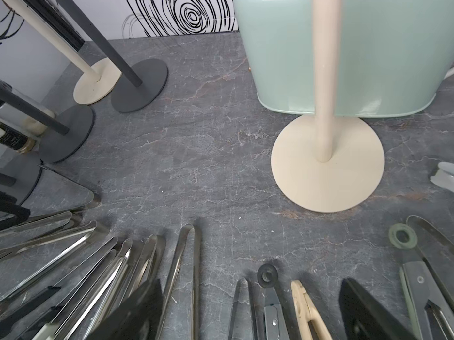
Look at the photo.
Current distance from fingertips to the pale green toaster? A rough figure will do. The gap is 22 cm.
